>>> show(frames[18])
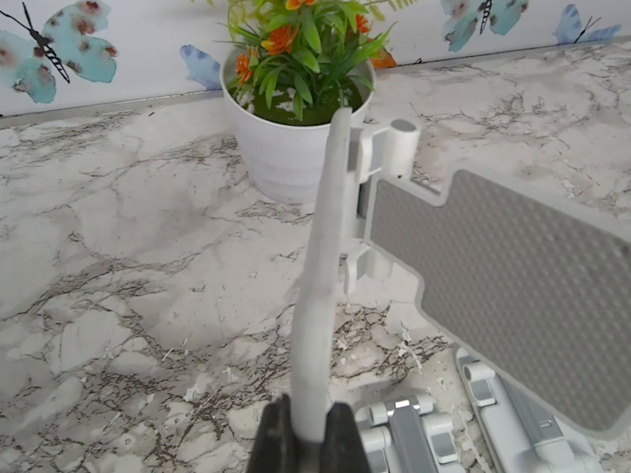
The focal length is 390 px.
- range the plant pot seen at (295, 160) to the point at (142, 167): 0.182 m
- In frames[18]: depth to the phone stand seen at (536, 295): 0.089 m
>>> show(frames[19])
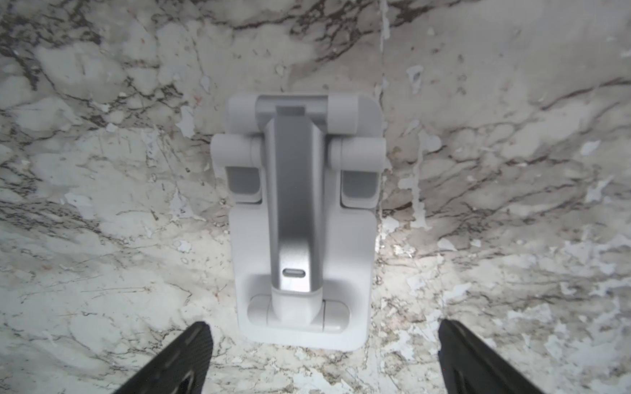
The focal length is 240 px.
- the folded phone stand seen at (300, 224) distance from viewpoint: 0.091 m
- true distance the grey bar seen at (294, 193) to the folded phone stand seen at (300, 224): 0.011 m
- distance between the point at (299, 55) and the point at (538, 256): 0.139 m
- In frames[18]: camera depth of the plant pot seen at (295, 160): 0.313 m
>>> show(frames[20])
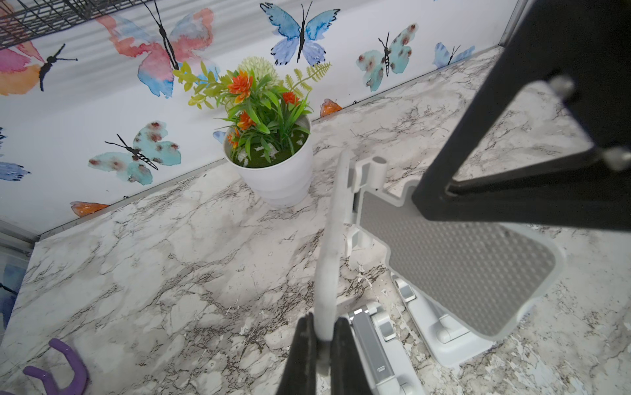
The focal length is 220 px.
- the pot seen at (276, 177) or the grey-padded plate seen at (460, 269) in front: the grey-padded plate
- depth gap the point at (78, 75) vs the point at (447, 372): 0.072 m
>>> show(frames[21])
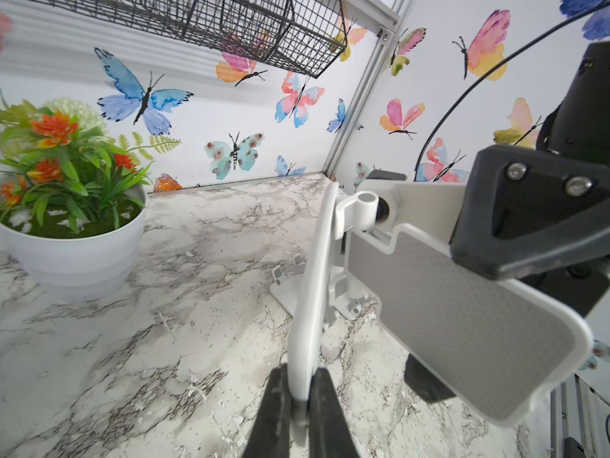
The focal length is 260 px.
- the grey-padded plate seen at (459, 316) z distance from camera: 0.089 m
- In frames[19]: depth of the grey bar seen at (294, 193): 0.089 m
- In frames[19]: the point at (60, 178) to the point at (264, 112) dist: 0.128 m
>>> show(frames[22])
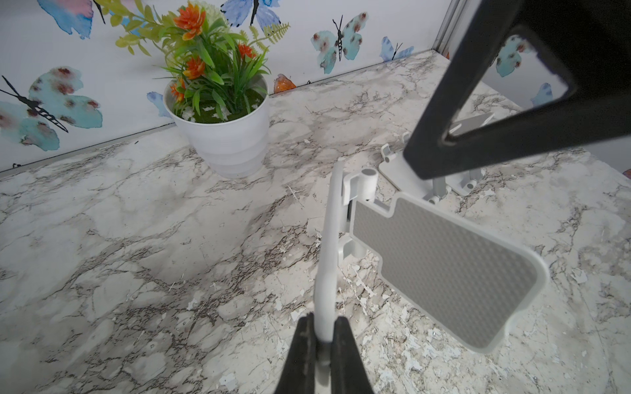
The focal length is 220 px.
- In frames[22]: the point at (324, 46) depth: 0.498 m
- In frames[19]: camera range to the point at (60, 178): 0.131 m
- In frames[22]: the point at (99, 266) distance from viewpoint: 0.275 m
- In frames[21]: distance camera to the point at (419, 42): 0.652 m
